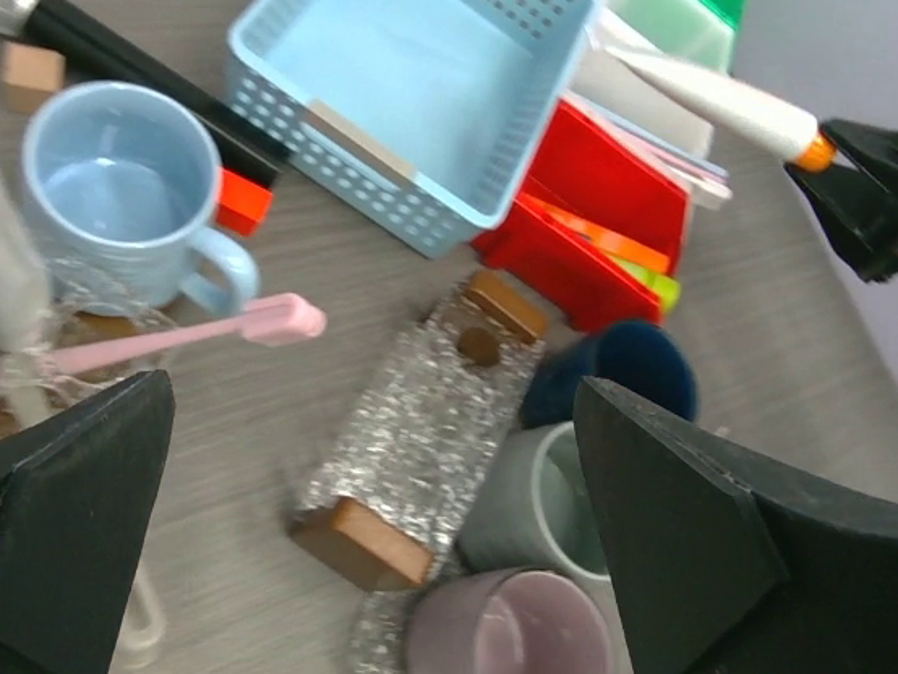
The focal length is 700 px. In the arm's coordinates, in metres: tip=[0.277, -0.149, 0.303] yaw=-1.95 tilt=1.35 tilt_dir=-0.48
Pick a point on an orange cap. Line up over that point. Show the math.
Orange cap: pixel (814, 154)
Going straight down, the gripper lands at: (165, 542)
Offset right in the picture ≈ 0.325 m
Offset up in the picture ≈ 0.218 m
Picture right, in the arm's axes = (cos(yaw), sin(yaw)) = (cos(-1.95), sin(-1.95)) = (-0.370, -0.929)
Picture up, in the arm's axes = (-sin(yaw), cos(yaw)) = (0.929, -0.370)
Move = offset right × picture right + offset up × picture up = 0.325 × (-0.370, -0.929) + 0.218 × (0.929, -0.370) = (0.082, -0.383) m
Target = tip + move = (0.277, -0.149) + (0.082, -0.383) = (0.359, -0.532) m
Length of the move = √(0.082² + (-0.383)²) = 0.392 m
Already lined up (within 0.02 m)? 0.392 ≥ 0.02, so no
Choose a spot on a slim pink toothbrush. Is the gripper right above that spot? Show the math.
Slim pink toothbrush: pixel (182, 334)
Going straight down, the gripper lands at: (165, 542)
Offset right in the picture ≈ -0.022 m (as if seen from straight overhead; perspective puts the point's pixel right of the landing spot)
Offset up in the picture ≈ 0.068 m
Picture right, in the arm's axes = (cos(yaw), sin(yaw)) = (cos(-1.95), sin(-1.95)) = (-0.370, -0.929)
Picture up, in the arm's axes = (-sin(yaw), cos(yaw)) = (0.929, -0.370)
Move = offset right × picture right + offset up × picture up = -0.022 × (-0.370, -0.929) + 0.068 × (0.929, -0.370) = (0.071, -0.005) m
Target = tip + move = (0.277, -0.149) + (0.071, -0.005) = (0.348, -0.154) m
Length of the move = √(0.071² + (-0.005)²) = 0.071 m
Lined up (within 0.02 m)? 0.071 ≥ 0.02, so no
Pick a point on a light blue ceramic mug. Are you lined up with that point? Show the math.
Light blue ceramic mug: pixel (120, 191)
Going straight down, the gripper lands at: (165, 542)
Offset right in the picture ≈ -0.058 m
Offset up in the picture ≈ 0.190 m
Picture right, in the arm's axes = (cos(yaw), sin(yaw)) = (cos(-1.95), sin(-1.95)) = (-0.370, -0.929)
Picture up, in the arm's axes = (-sin(yaw), cos(yaw)) = (0.929, -0.370)
Move = offset right × picture right + offset up × picture up = -0.058 × (-0.370, -0.929) + 0.190 × (0.929, -0.370) = (0.198, -0.016) m
Target = tip + move = (0.277, -0.149) + (0.198, -0.016) = (0.475, -0.165) m
Length of the move = √(0.198² + (-0.016)²) = 0.199 m
Lined up (within 0.02 m)? 0.199 ≥ 0.02, so no
